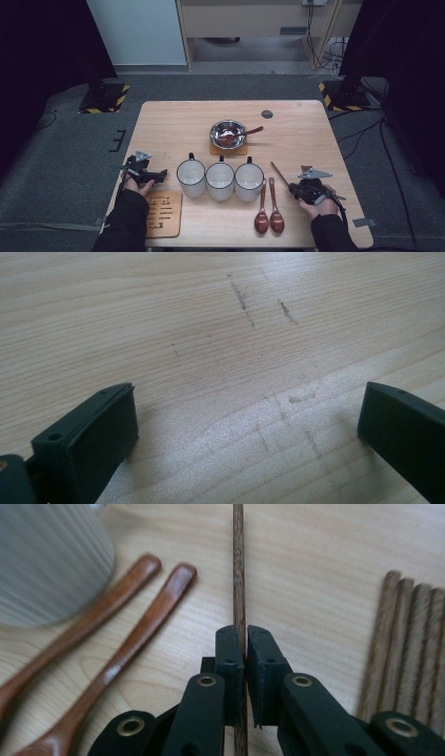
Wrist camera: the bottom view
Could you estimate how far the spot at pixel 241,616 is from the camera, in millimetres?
103

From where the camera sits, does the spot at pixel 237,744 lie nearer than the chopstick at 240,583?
Yes.

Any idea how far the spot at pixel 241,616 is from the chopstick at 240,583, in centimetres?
1.7

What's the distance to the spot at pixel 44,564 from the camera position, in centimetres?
10.6

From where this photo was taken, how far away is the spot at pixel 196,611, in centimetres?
13.8

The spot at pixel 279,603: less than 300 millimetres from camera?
Yes.

